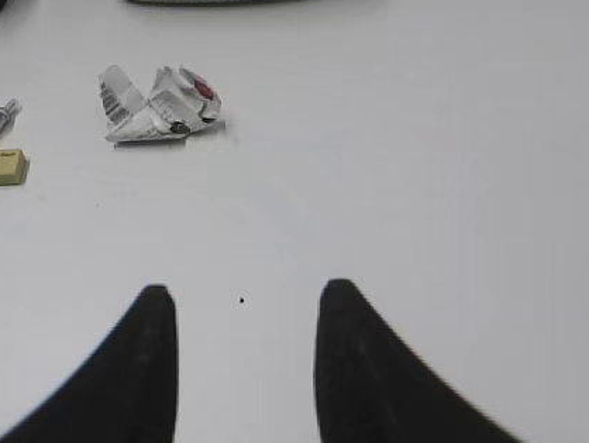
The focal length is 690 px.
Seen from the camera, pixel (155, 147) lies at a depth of 43 centimeters.
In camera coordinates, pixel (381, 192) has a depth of 41 centimeters.
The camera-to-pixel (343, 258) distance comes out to 38 centimeters.
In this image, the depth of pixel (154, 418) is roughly 10 centimeters.
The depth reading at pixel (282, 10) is 51 centimeters.
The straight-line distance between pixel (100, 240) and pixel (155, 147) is 7 centimeters.
